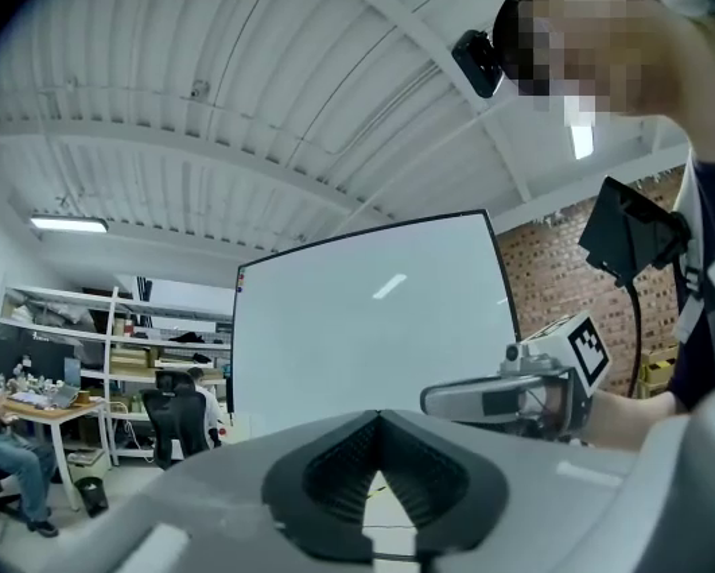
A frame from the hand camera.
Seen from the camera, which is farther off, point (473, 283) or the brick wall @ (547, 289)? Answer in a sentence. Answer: From the camera's viewpoint, the farther of point (473, 283) and the brick wall @ (547, 289) is the brick wall @ (547, 289).
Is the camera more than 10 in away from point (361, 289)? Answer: yes
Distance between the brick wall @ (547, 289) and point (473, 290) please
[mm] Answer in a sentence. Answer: distance from the brick wall @ (547, 289) to point (473, 290) is roughly 1728 mm
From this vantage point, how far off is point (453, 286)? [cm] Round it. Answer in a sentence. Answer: Seen from the camera, point (453, 286) lies at a depth of 63 cm.
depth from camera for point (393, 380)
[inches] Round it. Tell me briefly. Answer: Looking through the camera, point (393, 380) is about 24 in away.
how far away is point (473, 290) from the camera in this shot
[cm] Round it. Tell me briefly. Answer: Point (473, 290) sits 61 cm from the camera.
